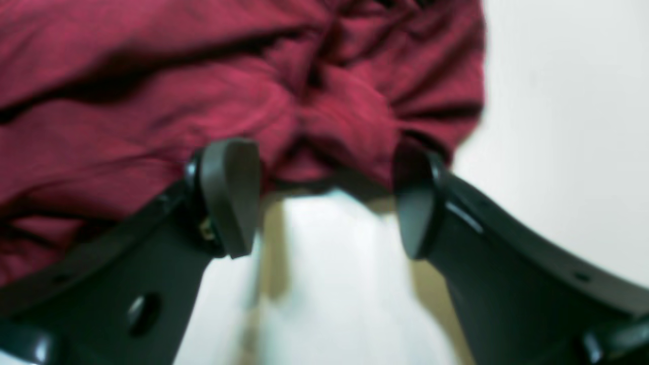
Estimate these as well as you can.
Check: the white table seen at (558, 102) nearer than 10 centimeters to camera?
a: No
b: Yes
a
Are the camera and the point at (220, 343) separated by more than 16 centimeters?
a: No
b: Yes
a
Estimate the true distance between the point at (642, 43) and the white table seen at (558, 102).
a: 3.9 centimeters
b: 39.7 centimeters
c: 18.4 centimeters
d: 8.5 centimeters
d
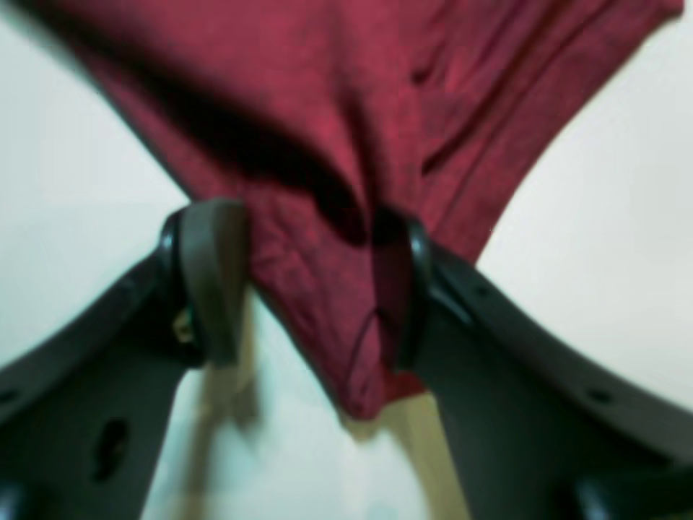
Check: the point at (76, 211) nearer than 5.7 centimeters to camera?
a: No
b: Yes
a
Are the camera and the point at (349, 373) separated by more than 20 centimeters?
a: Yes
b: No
b
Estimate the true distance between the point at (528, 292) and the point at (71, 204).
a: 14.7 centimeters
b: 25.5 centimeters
a
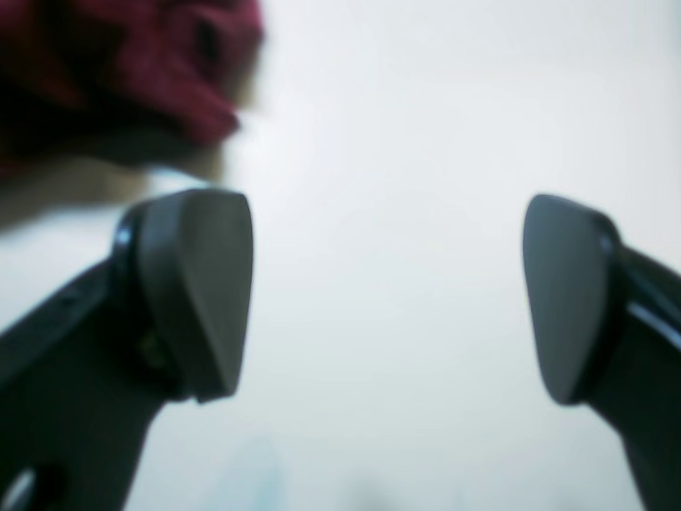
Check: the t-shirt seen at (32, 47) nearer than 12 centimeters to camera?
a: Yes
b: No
b
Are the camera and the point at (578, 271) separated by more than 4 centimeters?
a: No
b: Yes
b
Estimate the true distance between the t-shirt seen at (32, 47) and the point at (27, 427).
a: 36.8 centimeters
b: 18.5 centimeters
b
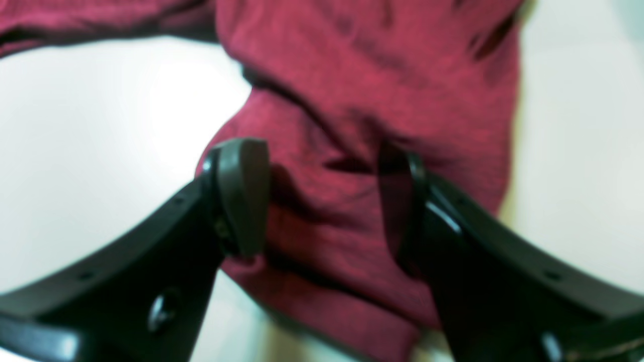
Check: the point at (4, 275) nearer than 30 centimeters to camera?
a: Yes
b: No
a
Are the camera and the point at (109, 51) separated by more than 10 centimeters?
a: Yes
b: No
a
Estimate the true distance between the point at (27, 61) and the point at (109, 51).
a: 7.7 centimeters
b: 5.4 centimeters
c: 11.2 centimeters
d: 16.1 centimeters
b
